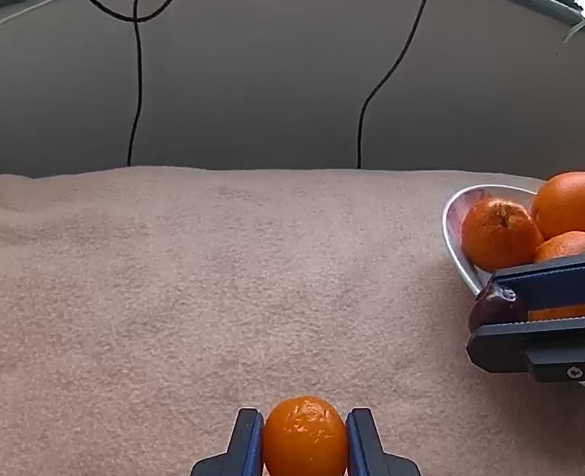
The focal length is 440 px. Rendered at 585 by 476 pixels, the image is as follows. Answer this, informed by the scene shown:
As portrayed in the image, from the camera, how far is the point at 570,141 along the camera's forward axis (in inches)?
22.44

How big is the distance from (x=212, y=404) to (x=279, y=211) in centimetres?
14.0

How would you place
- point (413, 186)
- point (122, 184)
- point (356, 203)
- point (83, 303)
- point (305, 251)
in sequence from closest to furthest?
1. point (83, 303)
2. point (305, 251)
3. point (122, 184)
4. point (356, 203)
5. point (413, 186)

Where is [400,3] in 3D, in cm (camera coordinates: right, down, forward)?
(10.6, -24.3, 39.8)

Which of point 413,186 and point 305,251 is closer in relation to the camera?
point 305,251

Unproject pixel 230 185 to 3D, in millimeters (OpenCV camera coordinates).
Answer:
(-41, -35, 287)

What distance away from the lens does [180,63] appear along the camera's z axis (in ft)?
1.25

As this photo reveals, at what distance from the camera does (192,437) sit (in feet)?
0.49

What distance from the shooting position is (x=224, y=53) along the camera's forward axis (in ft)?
1.27

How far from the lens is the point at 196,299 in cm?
20.5

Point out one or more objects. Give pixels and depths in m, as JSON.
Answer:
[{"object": "bowl", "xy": [452, 231], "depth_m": 0.235}, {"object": "kumquat", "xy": [305, 457], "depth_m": 0.100}, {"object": "pink blanket", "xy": [60, 317], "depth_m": 0.182}, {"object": "dark fruit", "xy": [493, 304], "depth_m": 0.141}]

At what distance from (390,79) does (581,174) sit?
0.845ft

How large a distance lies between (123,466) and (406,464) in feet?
0.34

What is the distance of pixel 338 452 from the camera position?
103mm

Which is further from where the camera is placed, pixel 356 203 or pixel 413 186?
pixel 413 186

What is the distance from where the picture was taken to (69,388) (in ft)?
0.51

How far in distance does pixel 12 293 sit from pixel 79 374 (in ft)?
0.22

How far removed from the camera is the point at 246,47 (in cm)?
38.9
